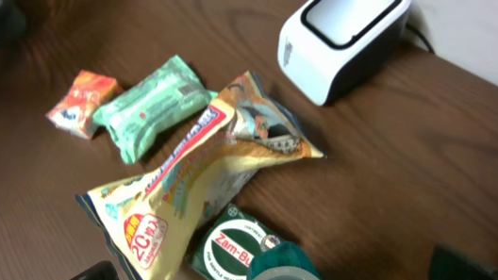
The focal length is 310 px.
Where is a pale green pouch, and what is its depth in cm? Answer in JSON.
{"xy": [169, 95], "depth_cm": 32.6}
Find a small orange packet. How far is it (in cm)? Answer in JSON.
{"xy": [93, 90], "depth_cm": 34.5}
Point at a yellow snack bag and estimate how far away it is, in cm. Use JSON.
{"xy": [148, 208], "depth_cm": 21.5}
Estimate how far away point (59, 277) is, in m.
0.282
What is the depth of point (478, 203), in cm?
27.5
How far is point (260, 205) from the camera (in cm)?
29.4
